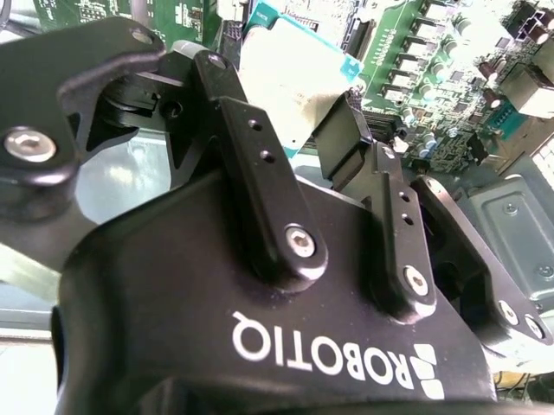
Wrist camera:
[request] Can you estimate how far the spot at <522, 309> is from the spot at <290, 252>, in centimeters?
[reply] about 8.3 centimeters
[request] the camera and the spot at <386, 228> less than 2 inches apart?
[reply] no
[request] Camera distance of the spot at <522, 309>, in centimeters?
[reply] about 10.3 centimeters
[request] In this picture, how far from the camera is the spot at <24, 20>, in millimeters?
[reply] about 196 millimeters
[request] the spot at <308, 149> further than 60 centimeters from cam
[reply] no
